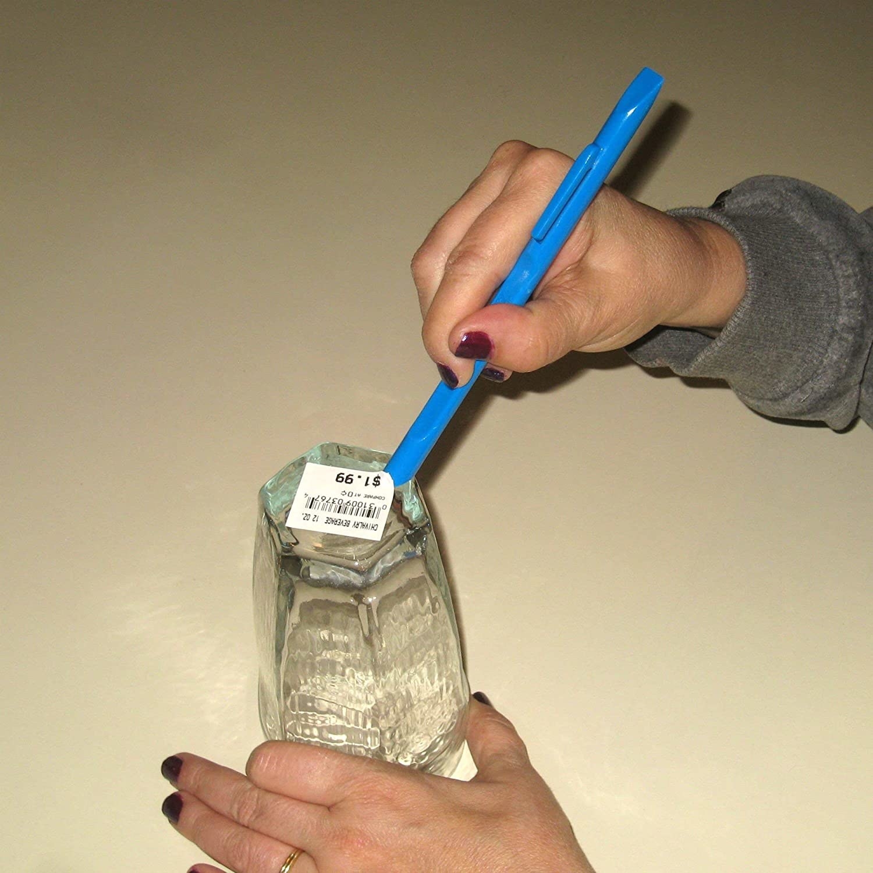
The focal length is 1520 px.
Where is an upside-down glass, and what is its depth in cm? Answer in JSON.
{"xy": [359, 628], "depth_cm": 50.9}
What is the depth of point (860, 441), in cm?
66.5
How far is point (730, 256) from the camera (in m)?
0.61
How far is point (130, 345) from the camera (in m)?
0.68
